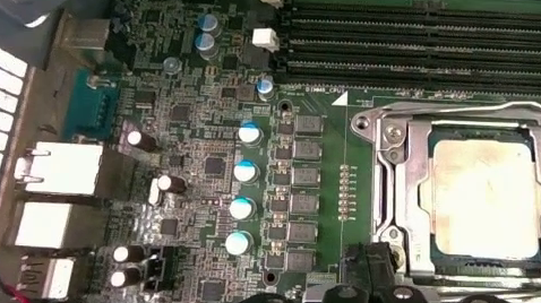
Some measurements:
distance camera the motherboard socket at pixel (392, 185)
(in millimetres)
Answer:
That's 173 millimetres.
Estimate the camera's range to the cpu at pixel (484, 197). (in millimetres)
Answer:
Maybe 169 millimetres.
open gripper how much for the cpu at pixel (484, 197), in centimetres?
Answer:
I'd estimate 4.4 centimetres.
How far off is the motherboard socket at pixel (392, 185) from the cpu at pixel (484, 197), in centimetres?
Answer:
About 3.5 centimetres apart.
